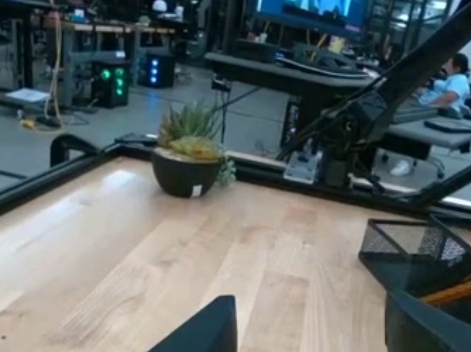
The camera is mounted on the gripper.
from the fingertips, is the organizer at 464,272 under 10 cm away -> No.
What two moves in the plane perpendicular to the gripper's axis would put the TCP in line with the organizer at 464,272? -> Right: 17.0 cm; down: 12.3 cm.
